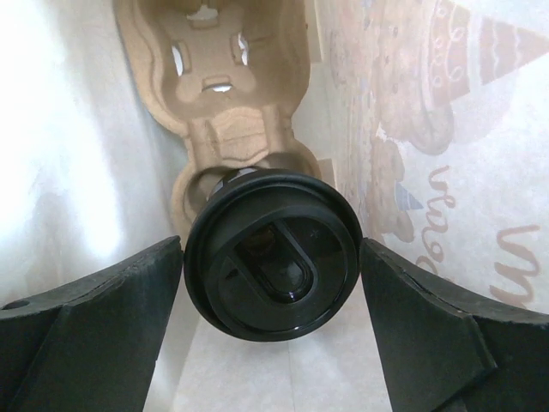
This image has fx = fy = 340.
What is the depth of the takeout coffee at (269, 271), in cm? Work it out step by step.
True span ≈ 7.6 cm
Edges: (256, 341), (290, 171)
Span in the image = √((290 - 256)² + (341 - 171)²) = 173 px
Distance from the camera = focal length · true span / span in the image = 340 · 7.6 / 173 = 14.9 cm
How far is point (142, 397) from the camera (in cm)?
11.0
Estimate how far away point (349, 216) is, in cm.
15.3
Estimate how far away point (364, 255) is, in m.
0.139
